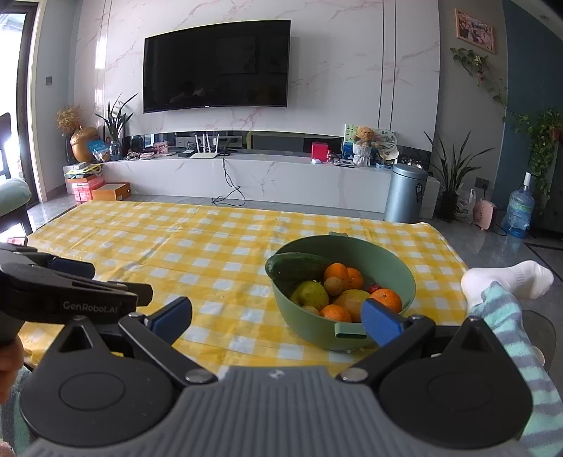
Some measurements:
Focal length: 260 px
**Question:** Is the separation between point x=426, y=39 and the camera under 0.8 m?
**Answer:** No

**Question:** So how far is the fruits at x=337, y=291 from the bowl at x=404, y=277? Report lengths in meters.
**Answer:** It comes to 0.10 m.

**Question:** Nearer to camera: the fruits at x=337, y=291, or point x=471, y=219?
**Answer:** Closer: the fruits at x=337, y=291

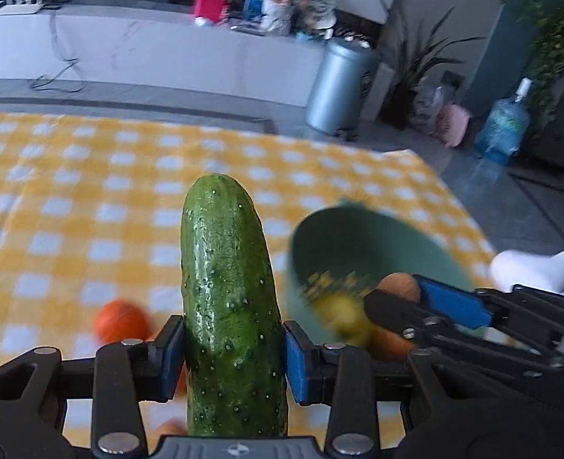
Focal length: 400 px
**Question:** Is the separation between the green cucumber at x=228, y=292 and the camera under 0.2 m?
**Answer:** Yes

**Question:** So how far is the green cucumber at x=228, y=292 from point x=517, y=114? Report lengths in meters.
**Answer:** It comes to 2.52 m.

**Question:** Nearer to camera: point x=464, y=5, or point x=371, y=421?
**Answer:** Closer: point x=371, y=421

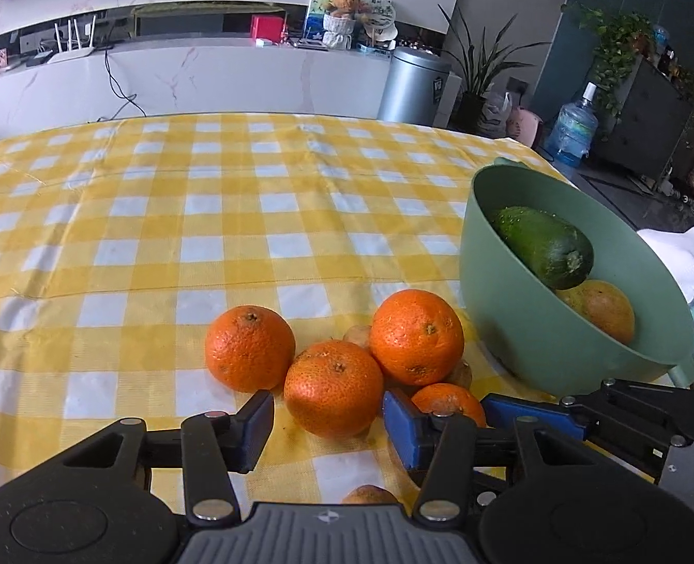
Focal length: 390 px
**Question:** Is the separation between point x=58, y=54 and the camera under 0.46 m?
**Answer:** No

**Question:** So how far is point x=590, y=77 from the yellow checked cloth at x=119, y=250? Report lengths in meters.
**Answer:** It comes to 2.88 m.

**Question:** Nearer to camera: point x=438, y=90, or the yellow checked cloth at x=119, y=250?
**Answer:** Closer: the yellow checked cloth at x=119, y=250

